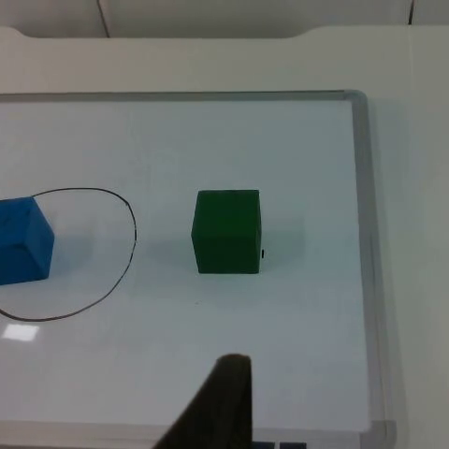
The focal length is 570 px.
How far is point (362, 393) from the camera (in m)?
0.390
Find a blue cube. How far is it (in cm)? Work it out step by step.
Location: (14, 239)
Edge pixels: (9, 199), (19, 282)
Size in pixels = √((19 - 9)² + (282 - 199)²) = 84 px
Real size ≈ 6.7 cm
Depth = focal length · real size / size in pixels = 570 · 6.7 / 84 = 45.5 cm
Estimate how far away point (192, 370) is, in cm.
40.8
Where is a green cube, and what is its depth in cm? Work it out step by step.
Location: (227, 231)
Edge pixels: (226, 190), (226, 273)
Size in pixels = 273 - 190 = 83 px
Real size ≈ 6.7 cm
Depth = focal length · real size / size in pixels = 570 · 6.7 / 83 = 46.0 cm
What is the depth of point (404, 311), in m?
0.434
